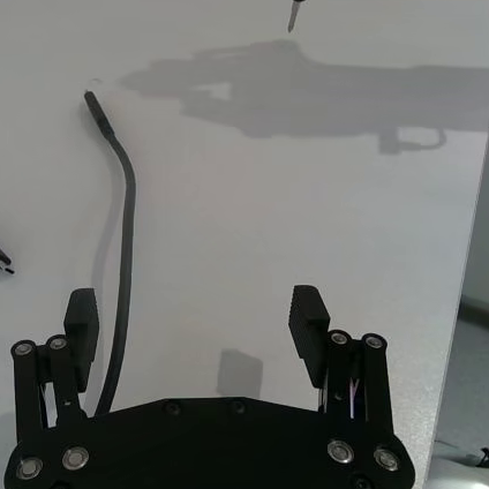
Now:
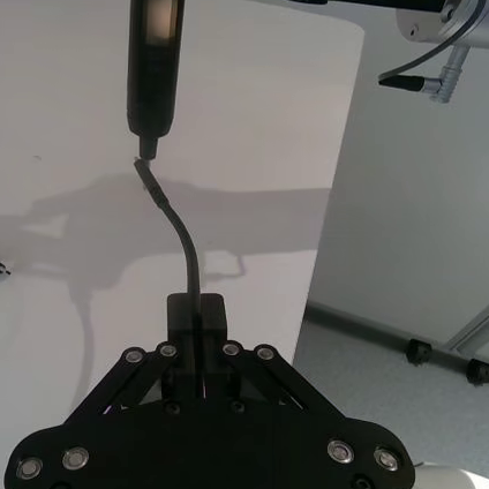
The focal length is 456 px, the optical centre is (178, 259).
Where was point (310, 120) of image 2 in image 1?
[451, 28]
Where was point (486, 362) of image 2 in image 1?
out of view
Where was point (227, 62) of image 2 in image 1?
out of view
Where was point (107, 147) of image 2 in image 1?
[181, 66]
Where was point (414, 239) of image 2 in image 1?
out of view
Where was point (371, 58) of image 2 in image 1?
out of view
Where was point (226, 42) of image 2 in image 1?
out of view
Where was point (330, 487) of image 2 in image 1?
on the gripper
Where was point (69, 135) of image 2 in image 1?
[133, 54]
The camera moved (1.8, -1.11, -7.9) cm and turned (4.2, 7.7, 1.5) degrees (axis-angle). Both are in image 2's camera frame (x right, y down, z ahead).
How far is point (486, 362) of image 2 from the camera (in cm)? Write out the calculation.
Match in image 1: out of view, so can't triangulate
Estimated depth ≈ 110.2 cm
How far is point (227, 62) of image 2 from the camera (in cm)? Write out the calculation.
Match in image 1: out of view, so can't triangulate
Estimated depth ≈ 49.2 cm
